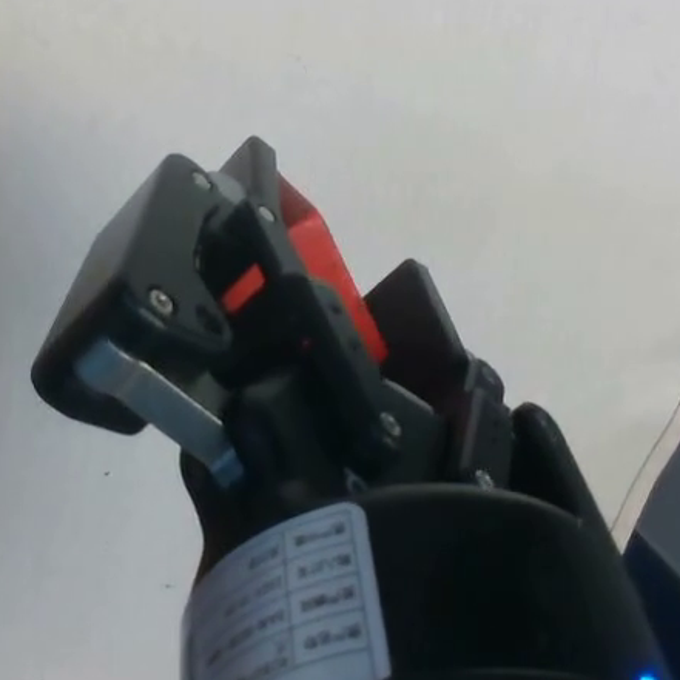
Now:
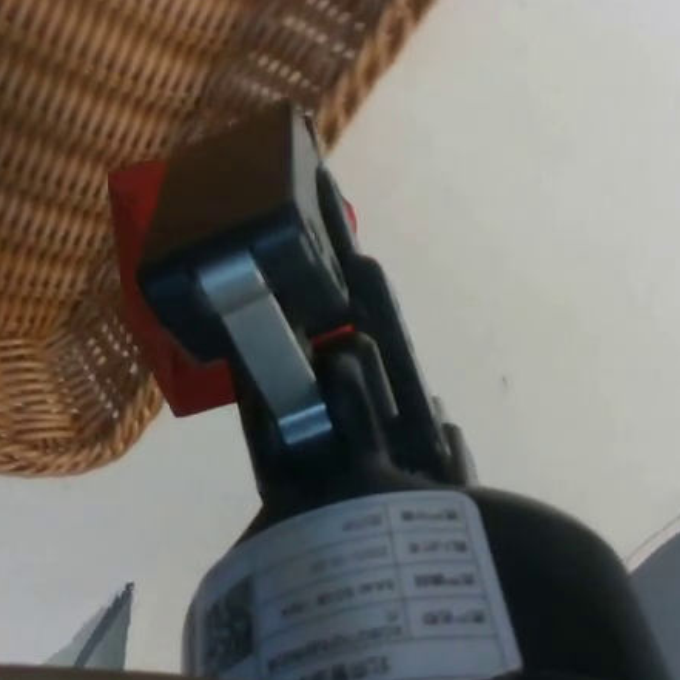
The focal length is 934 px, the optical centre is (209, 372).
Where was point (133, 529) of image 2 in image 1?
[4, 632]
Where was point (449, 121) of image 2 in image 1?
[46, 169]
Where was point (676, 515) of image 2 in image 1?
[646, 448]
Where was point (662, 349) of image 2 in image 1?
[475, 291]
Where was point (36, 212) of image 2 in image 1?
out of view
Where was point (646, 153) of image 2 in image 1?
[293, 118]
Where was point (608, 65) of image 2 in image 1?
[180, 58]
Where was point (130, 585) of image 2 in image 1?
out of view
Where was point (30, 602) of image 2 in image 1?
out of view
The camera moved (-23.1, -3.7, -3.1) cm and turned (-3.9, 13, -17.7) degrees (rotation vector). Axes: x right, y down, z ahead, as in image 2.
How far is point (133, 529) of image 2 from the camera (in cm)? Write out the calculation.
In image 1: (4, 632)
Lens distortion: small
With the camera's turn undone = (4, 632) rotated by (3.9, -13, 17.7) degrees = (-293, 472)
Disparity in x = -293 − 133 = -426 px
Pixels from centre = -293 − 209 = -502 px
Depth = (focal length × move right − pixels from centre × move ahead) ÷ disparity = (934 × (-23.1) − (-502) × (-3.1)) ÷ (-426) = (-21575.4 − 1556.2) ÷ (-426) = -23131.6 ÷ (-426) = 54.3 cm
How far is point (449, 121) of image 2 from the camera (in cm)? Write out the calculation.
In image 1: (46, 169)
Lens distortion: small
With the camera's turn undone = (46, 169) rotated by (3.9, -13, 17.7) degrees = (-100, 10)
Disparity in x = -100 − 449 = -549 px
Pixels from centre = -100 − 209 = -309 px
Depth = (focal length × move right − pixels from centre × move ahead) ÷ disparity = (934 × (-23.1) − (-309) × (-3.1)) ÷ (-549) = (-21575.4 − 957.9) ÷ (-549) = -22533.3 ÷ (-549) = 41.0 cm
